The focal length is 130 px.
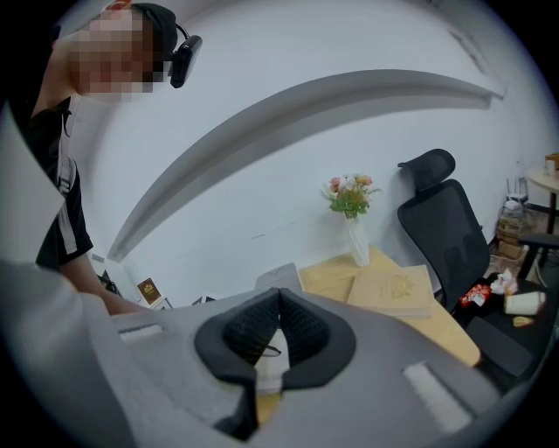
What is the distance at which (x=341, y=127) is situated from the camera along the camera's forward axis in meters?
0.519

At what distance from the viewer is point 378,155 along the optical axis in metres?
0.514

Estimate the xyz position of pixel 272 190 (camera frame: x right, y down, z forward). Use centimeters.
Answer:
(-3.1, -16.3, 63.3)

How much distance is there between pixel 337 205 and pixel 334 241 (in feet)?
0.862

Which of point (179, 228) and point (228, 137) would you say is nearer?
point (228, 137)

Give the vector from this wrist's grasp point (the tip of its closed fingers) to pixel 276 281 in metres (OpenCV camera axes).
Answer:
(-0.005, 0.188, 0.419)

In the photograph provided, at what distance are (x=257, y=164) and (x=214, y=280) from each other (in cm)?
78.5

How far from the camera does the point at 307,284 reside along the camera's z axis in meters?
0.545

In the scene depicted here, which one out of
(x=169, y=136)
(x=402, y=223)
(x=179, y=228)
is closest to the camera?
(x=402, y=223)

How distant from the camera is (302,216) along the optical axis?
634 mm

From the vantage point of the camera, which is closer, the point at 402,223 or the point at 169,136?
the point at 402,223

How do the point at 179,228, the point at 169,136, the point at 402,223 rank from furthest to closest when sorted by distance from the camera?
1. the point at 179,228
2. the point at 169,136
3. the point at 402,223

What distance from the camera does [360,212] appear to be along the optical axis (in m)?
0.395

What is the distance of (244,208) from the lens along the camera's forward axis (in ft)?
2.214

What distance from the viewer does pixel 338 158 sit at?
55.4cm

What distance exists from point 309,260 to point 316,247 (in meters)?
0.082

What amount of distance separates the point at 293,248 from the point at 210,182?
0.588m

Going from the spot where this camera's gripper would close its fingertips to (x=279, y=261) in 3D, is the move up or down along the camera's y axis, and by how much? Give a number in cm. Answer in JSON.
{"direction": "down", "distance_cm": 15.1}

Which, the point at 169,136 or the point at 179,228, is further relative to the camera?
the point at 179,228

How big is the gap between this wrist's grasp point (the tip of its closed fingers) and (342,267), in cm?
54.7

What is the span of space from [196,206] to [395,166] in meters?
1.122

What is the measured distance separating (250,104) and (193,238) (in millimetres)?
810

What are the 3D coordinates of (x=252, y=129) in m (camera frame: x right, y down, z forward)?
(-0.133, -0.477, 0.575)

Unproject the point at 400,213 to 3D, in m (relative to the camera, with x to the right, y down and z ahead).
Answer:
(0.519, -0.041, 0.446)

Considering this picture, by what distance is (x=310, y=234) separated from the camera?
2.115ft

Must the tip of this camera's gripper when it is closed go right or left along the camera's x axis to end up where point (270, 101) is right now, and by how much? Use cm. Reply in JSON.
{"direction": "left", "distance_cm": 3.0}

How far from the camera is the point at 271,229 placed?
673 mm
